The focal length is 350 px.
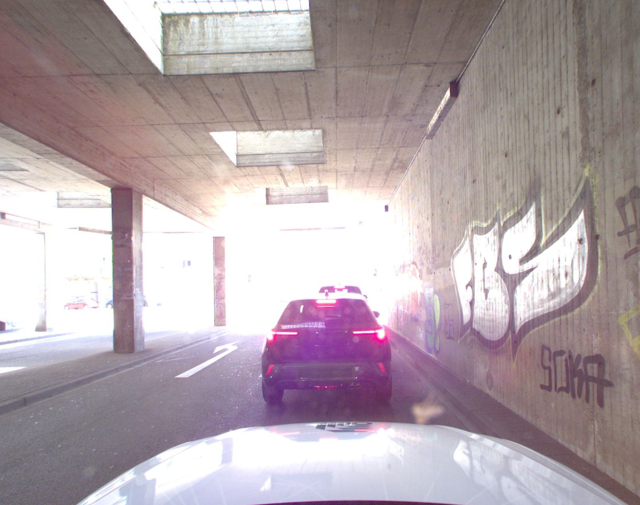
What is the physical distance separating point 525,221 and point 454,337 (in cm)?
277

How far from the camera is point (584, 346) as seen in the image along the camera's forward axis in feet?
8.77

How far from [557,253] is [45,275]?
1969 centimetres

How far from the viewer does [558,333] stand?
3.02 meters

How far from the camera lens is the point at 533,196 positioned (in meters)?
3.57

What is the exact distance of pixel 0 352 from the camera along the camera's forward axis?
417 inches

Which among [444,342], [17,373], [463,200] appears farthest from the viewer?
[17,373]

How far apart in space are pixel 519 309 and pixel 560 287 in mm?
756

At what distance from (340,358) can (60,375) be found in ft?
17.4

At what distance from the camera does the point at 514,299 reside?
3864mm

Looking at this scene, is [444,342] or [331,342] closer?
[331,342]

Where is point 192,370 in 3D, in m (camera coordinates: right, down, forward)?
(-2.52, 2.36, 6.88)

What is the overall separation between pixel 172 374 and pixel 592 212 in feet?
22.5

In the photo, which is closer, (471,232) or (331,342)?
(331,342)

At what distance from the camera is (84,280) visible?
163 feet

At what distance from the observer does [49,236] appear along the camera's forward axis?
16877 mm

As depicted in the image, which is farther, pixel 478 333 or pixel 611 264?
pixel 478 333

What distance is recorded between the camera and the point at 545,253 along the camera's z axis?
332 cm

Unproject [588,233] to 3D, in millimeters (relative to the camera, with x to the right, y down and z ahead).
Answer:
(2176, -143, 2695)

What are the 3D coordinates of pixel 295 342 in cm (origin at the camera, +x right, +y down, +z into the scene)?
(-29, 116, 437)

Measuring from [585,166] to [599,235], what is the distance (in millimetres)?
596

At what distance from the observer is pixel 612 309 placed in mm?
2427

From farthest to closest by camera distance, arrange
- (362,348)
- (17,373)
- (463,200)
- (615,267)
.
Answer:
(17,373) → (463,200) → (362,348) → (615,267)
